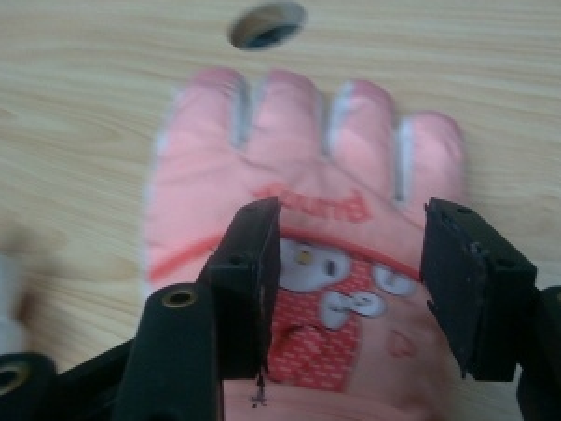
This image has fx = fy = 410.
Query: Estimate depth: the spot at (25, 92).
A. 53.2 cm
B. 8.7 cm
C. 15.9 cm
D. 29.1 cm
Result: D. 29.1 cm
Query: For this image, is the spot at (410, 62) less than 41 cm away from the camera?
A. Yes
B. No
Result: A. Yes
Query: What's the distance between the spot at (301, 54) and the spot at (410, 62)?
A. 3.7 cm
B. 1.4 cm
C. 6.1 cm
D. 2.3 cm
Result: C. 6.1 cm
